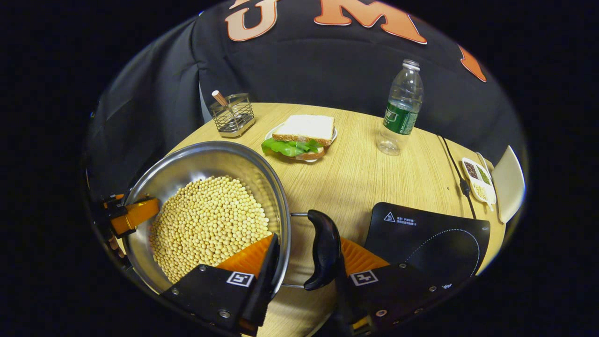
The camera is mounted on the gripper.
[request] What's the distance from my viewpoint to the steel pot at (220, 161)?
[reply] about 223 mm
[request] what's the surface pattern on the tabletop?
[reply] light wood grain
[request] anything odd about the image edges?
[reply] black fisheye vignette around the edges
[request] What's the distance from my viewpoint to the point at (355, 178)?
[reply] about 253 mm
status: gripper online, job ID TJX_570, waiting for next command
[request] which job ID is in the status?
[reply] The job ID is TJX_570.
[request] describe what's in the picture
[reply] A fisheye view of a wooden table with a metal pot of pale yellow beans, a sandwich, a clear bottle, a wire basket and a black cooktop, with gripper parts at the bottom.
